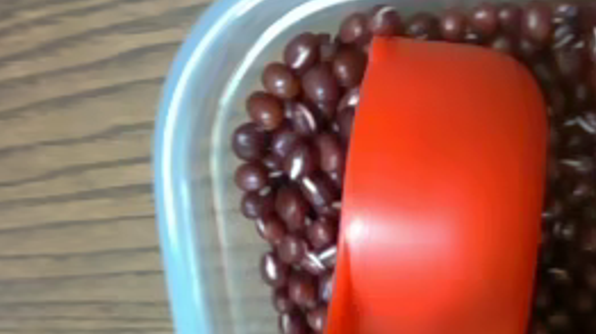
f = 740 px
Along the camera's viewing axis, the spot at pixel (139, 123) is 0.22 meters out.
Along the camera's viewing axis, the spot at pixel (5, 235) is 0.25 meters out.
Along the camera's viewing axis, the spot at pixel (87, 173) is 0.23 meters out.
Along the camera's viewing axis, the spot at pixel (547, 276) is 0.15 meters out.
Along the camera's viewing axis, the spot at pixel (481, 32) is 0.15 meters out.
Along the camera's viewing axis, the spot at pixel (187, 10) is 0.21 meters out.
